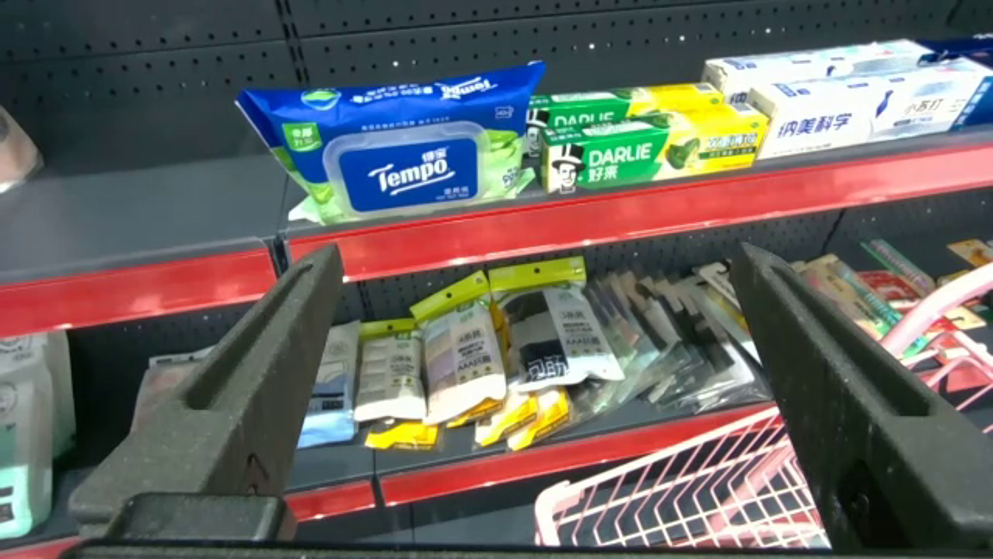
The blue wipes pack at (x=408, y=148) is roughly 100 millimetres across.
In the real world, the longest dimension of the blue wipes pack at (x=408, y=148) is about 182 millimetres.
